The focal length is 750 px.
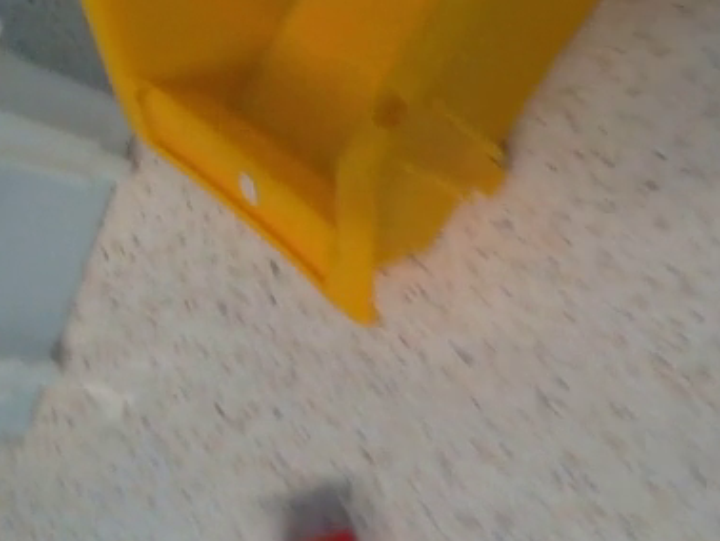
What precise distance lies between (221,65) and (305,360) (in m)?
0.11

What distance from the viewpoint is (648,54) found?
0.22 m

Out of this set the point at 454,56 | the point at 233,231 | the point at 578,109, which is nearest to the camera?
the point at 454,56

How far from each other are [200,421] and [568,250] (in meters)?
0.15

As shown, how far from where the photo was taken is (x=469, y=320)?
236 millimetres

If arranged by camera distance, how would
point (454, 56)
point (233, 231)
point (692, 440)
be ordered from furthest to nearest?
point (233, 231)
point (692, 440)
point (454, 56)

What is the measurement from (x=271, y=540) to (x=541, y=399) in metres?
0.11

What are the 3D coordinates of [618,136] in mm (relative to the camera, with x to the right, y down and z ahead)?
(77, -40, 220)

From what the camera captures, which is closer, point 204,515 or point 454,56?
point 454,56

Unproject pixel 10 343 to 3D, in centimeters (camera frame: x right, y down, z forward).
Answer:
(-13.4, 2.8, 29.2)

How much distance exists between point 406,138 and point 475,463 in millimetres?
111

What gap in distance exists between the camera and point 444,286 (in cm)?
24.1

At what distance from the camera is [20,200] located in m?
0.29

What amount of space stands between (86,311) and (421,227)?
160 mm

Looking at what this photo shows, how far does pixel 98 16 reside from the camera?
0.23 meters

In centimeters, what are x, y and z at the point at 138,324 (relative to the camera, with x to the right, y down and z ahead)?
(-8.7, 2.2, 29.9)

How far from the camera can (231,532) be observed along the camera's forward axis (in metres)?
0.27

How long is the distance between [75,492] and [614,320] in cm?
22.6

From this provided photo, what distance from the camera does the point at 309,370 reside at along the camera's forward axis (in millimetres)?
262

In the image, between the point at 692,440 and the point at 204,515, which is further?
the point at 204,515

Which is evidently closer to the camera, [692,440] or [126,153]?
[692,440]

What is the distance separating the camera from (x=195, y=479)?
0.919 feet

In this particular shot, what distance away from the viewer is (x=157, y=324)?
0.969ft
